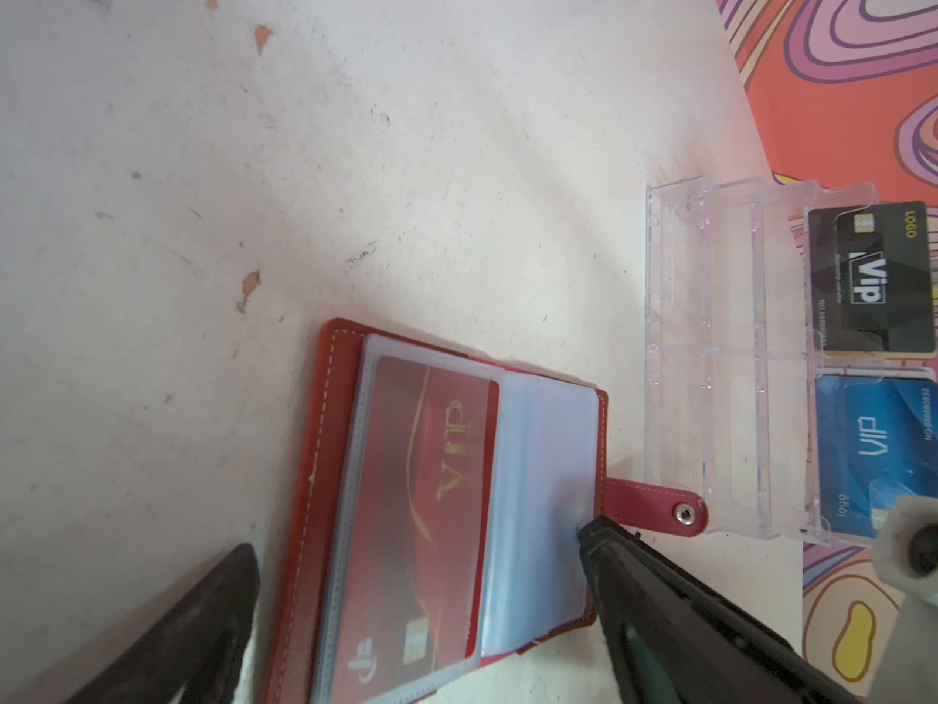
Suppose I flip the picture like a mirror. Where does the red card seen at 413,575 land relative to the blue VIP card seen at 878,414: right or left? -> right
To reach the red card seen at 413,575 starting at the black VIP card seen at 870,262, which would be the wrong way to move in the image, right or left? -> right
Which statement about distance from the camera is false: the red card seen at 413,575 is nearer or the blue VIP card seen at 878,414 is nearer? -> the blue VIP card is nearer
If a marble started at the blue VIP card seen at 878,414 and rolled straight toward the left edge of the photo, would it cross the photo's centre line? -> yes
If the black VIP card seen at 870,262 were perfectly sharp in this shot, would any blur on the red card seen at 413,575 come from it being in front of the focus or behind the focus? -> in front of the focus
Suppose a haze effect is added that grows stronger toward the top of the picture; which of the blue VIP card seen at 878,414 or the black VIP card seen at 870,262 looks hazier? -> the black VIP card
